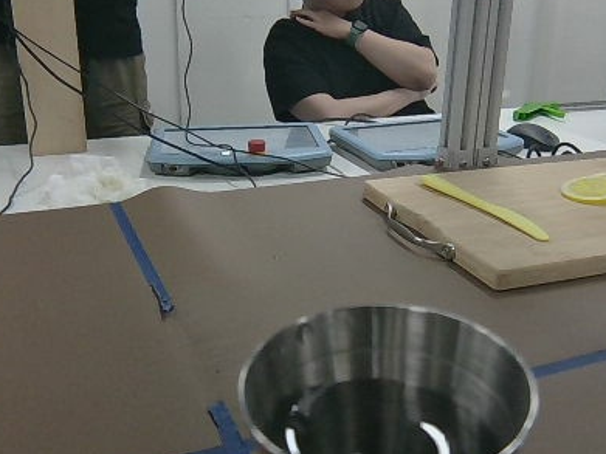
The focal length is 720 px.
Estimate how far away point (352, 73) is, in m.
1.88
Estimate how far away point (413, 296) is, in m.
0.52
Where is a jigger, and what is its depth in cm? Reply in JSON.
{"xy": [368, 391], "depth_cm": 23.1}
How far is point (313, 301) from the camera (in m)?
0.52
